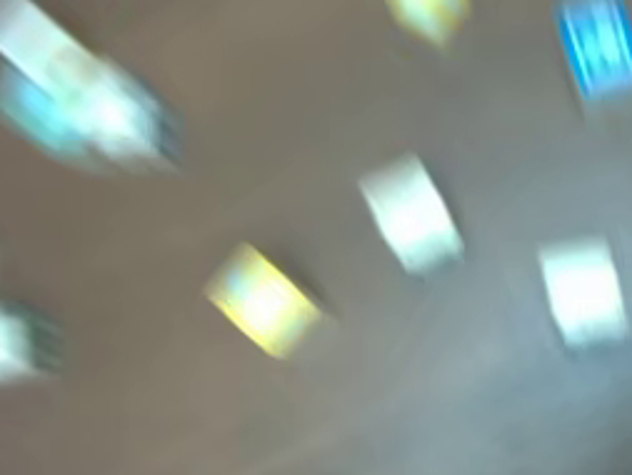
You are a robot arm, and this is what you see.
**Question:** What's the range from the camera to the surface at (x=73, y=283) (cm)? Digits only.
**Answer:** 46.4

**Question:** I'd like the distance from the camera to the surface at (x=345, y=73). [cm] Digits only.
**Answer:** 43.6

**Question:** The surface at (x=36, y=421) is how far from the camera (cm)? Digits only.
**Answer:** 45.1

**Question:** Which is nearer in depth, the surface at (x=565, y=141) or the surface at (x=41, y=66)?
**Answer:** surface at (x=565, y=141)

**Question:** Could you estimate how far the surface at (x=216, y=378) is from the camera (cm)? Digits only.
**Answer:** 42.1

**Question:** Any idea how far the surface at (x=36, y=421) is from the surface at (x=565, y=141) (cm)? Digits only.
**Answer:** 31.0

**Question:** What is the distance between the surface at (x=111, y=1) and the surface at (x=345, y=73), measured point to point (cm)? Digits only.
**Answer:** 14.4

**Question:** I want to know how far the surface at (x=111, y=1) is from the camera. [cm] Digits only.
**Answer:** 48.3

